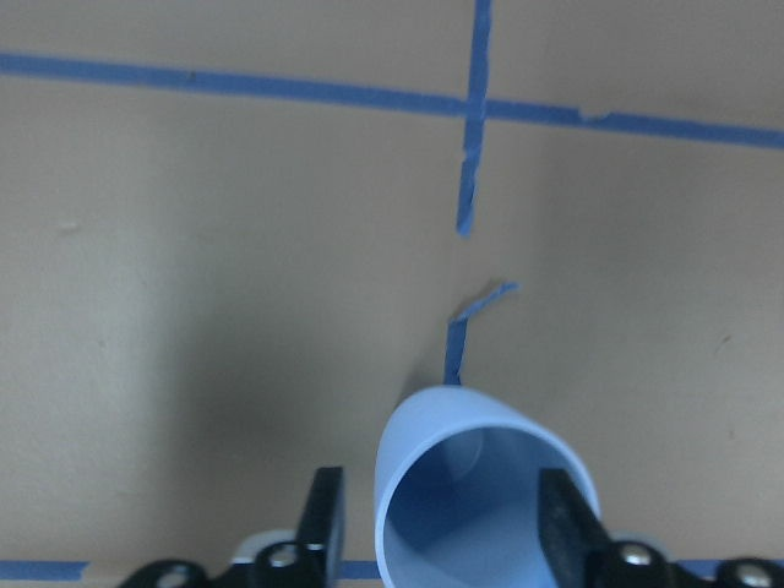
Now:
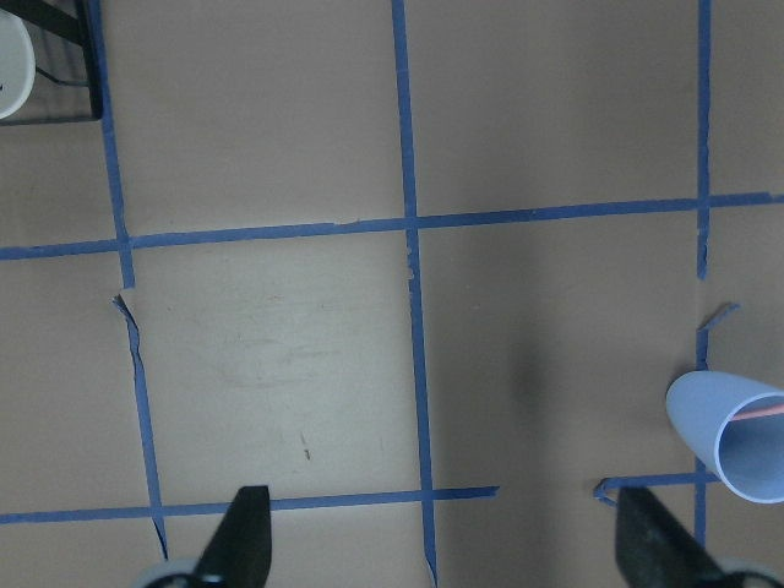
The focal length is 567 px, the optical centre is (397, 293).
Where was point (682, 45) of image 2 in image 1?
out of view
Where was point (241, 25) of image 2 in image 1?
out of view
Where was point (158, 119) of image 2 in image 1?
out of view
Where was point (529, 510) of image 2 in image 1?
out of view
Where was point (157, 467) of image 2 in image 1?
out of view
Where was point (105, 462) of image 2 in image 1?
out of view
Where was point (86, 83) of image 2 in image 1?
out of view
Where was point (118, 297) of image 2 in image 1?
out of view
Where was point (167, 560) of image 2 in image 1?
out of view
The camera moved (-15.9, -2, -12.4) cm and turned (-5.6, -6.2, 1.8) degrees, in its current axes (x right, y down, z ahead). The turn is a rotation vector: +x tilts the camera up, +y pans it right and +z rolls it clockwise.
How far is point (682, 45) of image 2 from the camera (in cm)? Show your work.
Match in image 1: out of view, so can't triangulate
Depth: about 45.3 cm
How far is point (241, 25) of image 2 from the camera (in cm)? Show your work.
Match in image 1: out of view, so can't triangulate
Depth: about 45.3 cm
